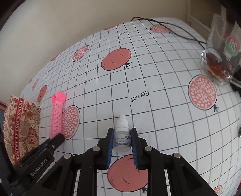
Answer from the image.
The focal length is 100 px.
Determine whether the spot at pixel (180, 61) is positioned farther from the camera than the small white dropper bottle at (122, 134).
Yep.

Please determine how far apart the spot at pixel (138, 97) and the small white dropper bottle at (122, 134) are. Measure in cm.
6.3

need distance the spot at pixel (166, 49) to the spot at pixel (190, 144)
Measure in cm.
18.3

